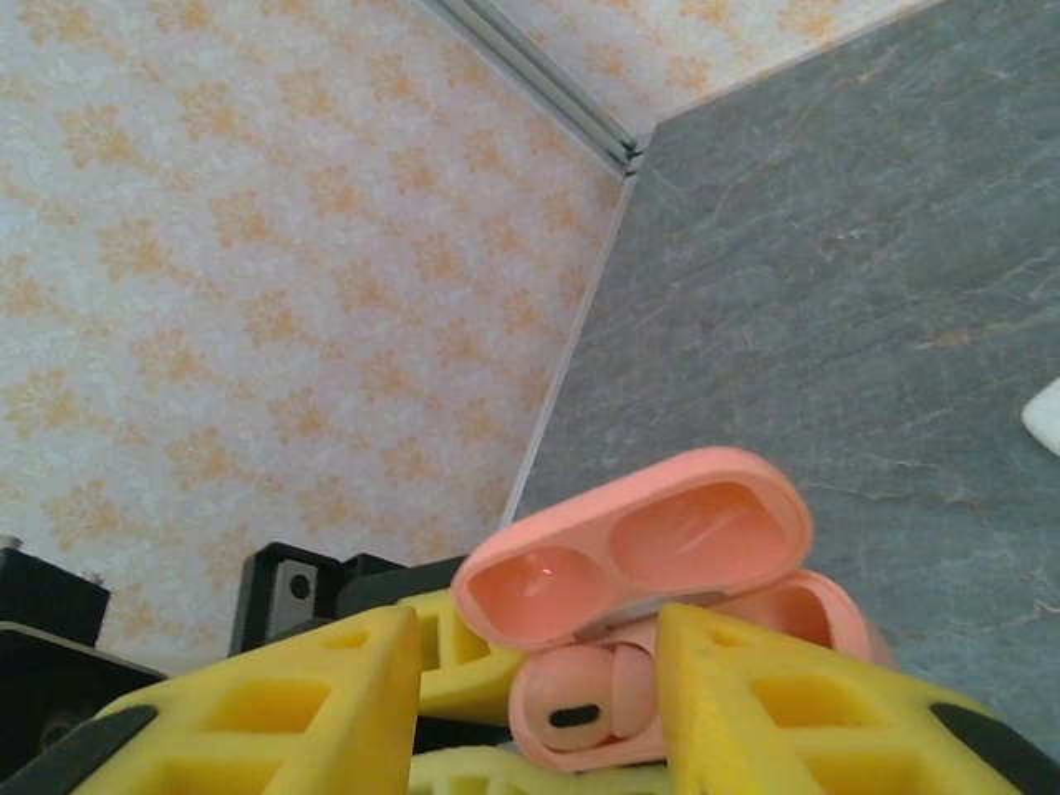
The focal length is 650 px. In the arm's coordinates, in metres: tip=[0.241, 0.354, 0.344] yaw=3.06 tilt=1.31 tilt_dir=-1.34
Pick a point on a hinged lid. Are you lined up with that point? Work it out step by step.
Hinged lid: pixel (638, 549)
Going straight down, the gripper lands at: (632, 665)
Error right in the picture ≈ 0.011 m
Error up in the picture ≈ 0.012 m
Picture right, in the arm's axes = (cos(yaw), sin(yaw)) = (cos(3.06), sin(3.06)) = (-0.997, 0.082)
Picture up, in the arm's axes = (-sin(yaw), cos(yaw)) = (-0.082, -0.997)
Move = error right × picture right + error up × picture up = 0.011 × (-0.997, 0.082) + 0.012 × (-0.082, -0.997) = (-0.012, -0.011) m
New position = tip + move = (0.241, 0.354) + (-0.012, -0.011) = (0.229, 0.343) m
Distance to move = √((-0.012)² + (-0.011)²) = 0.016 m
Lined up (within 0.02 m)? 0.016 < 0.02, so yes
